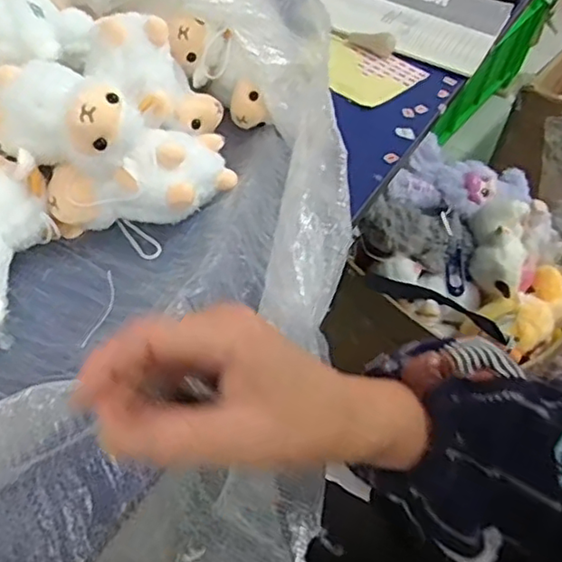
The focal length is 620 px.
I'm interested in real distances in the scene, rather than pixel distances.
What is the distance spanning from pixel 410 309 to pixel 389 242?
0.307 feet

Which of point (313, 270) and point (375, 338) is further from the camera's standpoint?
point (375, 338)

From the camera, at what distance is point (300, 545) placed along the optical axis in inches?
11.89

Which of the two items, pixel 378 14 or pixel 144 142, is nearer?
pixel 144 142

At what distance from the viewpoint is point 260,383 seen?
25.2 cm

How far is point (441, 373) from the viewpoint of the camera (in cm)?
30.7

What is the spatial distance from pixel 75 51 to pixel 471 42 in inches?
16.72

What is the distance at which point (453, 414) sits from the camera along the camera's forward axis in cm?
29.5

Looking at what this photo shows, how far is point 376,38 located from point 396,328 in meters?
0.36

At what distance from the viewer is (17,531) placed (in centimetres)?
29.3

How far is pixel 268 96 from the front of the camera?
1.496 ft

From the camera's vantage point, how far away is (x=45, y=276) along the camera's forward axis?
0.40 metres

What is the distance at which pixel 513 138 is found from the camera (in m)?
1.23

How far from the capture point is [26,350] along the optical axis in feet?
1.19

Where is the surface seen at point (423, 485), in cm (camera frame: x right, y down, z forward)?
(6.3, 9.1, 29.4)

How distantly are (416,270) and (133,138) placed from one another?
55.3cm

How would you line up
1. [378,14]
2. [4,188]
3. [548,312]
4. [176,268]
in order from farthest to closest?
1. [548,312]
2. [378,14]
3. [176,268]
4. [4,188]

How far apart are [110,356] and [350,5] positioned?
0.57 meters

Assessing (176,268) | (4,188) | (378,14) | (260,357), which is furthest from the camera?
(378,14)

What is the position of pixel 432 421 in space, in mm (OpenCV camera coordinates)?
(68, 63, 299)

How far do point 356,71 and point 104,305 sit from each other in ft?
1.20

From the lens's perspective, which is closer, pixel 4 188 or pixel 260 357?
pixel 260 357

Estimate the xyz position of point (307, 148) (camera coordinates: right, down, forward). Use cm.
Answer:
(1.8, -9.2, 43.0)
